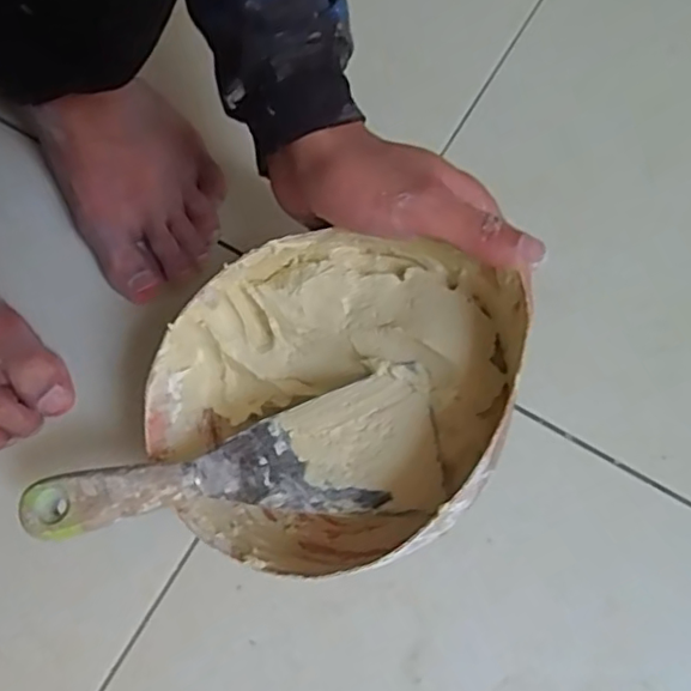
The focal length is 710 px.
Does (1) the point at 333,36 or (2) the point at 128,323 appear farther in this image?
(2) the point at 128,323

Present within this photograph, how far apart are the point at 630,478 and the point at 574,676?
118 millimetres

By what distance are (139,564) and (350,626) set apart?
126mm

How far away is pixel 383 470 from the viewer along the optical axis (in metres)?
0.338

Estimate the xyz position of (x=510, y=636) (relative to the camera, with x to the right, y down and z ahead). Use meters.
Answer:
(0.093, 0.163, 0.398)

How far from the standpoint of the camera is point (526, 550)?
1.352ft

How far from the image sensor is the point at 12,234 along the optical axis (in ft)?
1.541

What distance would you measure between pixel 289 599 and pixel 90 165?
288mm

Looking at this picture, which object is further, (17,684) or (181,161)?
(181,161)

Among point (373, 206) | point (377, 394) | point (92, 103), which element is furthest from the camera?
point (92, 103)

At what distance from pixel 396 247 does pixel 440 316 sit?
1.70 inches

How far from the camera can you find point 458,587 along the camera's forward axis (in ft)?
1.325

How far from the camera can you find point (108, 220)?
444 millimetres

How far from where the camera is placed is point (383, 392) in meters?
0.347

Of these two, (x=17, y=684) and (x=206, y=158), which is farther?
(x=206, y=158)

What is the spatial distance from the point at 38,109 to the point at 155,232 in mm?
100

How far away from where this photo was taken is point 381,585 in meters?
0.406

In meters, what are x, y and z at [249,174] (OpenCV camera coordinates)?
(-0.065, -0.117, 0.482)

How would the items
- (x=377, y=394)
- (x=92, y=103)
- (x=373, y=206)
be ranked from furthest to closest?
(x=92, y=103)
(x=377, y=394)
(x=373, y=206)

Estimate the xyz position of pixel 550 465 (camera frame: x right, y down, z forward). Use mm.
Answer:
(125, 73, 431)

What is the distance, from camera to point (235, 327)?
37.9 centimetres

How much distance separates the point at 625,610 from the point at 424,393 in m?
0.187

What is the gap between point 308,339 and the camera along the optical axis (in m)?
0.376
